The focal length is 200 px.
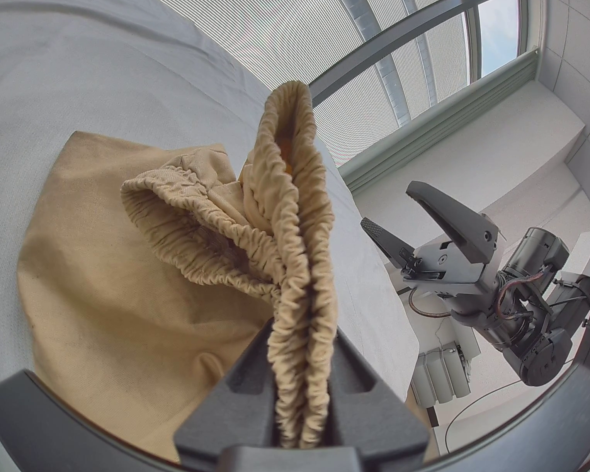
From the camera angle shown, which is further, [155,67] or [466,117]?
[466,117]

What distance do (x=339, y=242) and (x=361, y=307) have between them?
185 mm

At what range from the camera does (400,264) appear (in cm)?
20.8

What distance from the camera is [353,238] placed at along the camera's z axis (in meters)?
0.71

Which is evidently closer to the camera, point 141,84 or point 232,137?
point 141,84

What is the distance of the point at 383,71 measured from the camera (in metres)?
1.00

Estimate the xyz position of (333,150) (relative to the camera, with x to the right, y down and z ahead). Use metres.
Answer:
(0.317, -0.697, 1.539)

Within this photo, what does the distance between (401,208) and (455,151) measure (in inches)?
31.19

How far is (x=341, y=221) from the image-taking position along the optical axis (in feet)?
2.25

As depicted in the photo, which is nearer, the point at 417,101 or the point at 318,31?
the point at 318,31

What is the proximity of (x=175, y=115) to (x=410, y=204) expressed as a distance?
189.4 centimetres

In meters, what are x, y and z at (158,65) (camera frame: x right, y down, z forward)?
(-0.263, -0.314, 0.249)

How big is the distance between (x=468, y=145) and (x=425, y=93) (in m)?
0.70

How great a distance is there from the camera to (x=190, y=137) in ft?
0.85

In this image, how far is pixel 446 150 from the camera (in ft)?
5.00

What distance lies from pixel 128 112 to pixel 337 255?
0.48 metres

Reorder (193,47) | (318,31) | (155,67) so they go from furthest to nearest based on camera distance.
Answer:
(318,31) → (193,47) → (155,67)

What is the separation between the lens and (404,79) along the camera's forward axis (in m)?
1.07

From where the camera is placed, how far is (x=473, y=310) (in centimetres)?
14.1

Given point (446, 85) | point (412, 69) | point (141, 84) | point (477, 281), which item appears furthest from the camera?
point (446, 85)

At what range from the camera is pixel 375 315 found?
50.1 cm

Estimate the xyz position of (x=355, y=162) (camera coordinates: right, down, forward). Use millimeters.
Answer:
(525, -635, 1618)

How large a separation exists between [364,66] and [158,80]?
1.23 metres
